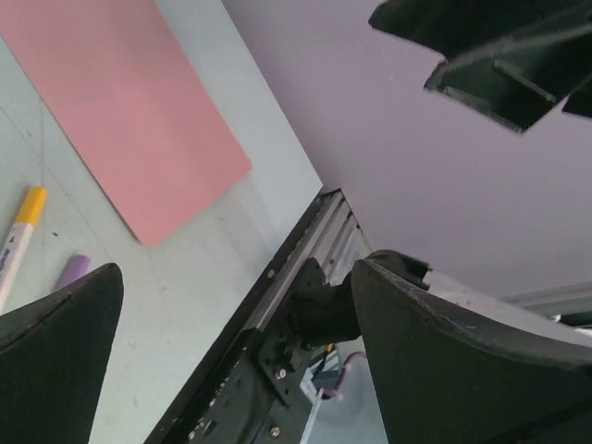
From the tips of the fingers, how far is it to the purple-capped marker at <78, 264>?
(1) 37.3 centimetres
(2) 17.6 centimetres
2

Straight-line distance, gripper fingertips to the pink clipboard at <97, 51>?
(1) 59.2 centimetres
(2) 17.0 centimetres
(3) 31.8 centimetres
3

